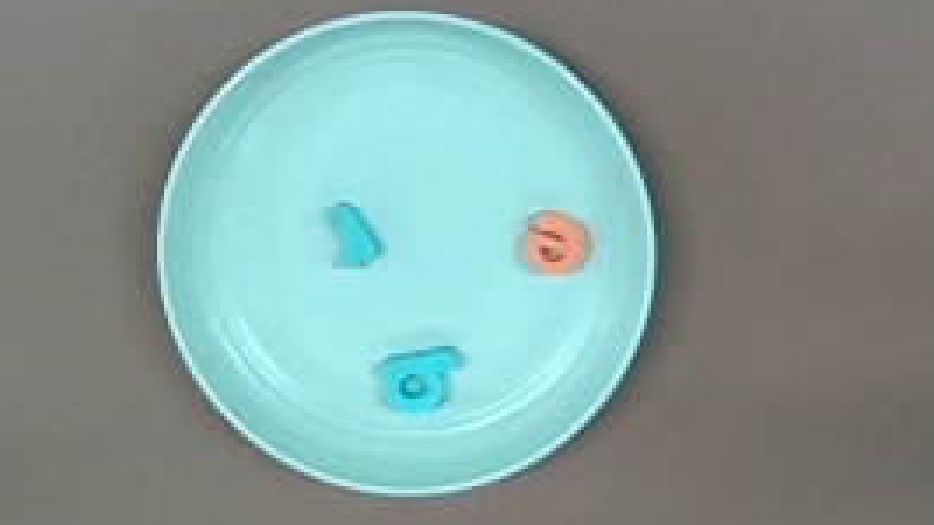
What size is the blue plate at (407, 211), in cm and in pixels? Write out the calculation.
Physical span ≈ 19.8 cm
Opposite edges: (159, 253), (652, 253)
Span in the image = 652 - 159 = 493 px
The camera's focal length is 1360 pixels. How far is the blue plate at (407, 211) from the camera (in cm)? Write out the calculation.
Distance = focal length × physical span / span in the image = 1360 × 19.8 / 493 = 54.6 cm
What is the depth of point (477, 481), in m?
0.556
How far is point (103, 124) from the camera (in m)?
0.560
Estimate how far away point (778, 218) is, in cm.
56.3
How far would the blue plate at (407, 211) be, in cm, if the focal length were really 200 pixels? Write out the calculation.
Distance = focal length × physical span / span in the image = 200 × 19.8 / 493 = 8.0 cm
